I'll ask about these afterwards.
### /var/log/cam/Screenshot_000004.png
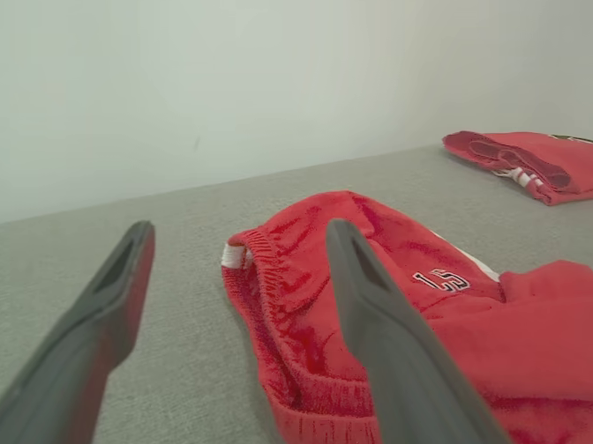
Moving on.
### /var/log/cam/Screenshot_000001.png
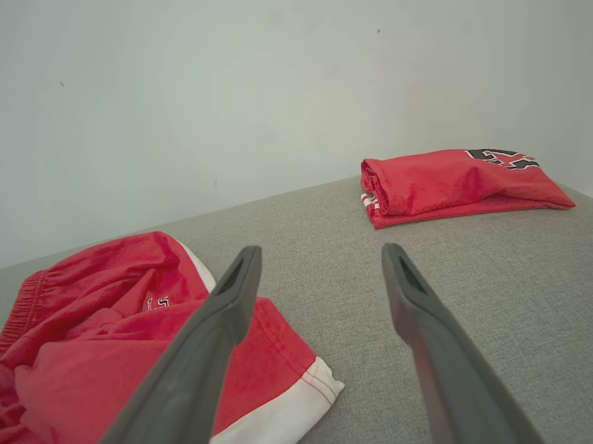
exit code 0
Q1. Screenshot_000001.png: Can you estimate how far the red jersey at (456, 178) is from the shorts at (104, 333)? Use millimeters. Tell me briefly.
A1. Estimated: 357 mm.

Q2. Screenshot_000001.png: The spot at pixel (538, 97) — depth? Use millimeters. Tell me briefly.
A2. Estimated at 592 mm.

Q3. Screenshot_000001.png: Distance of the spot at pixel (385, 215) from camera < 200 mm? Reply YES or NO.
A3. NO

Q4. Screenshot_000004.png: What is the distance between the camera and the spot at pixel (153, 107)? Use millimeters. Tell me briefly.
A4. Somewhere near 554 mm.

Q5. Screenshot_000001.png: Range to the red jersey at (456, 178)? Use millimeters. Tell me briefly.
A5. 318 mm from the camera.

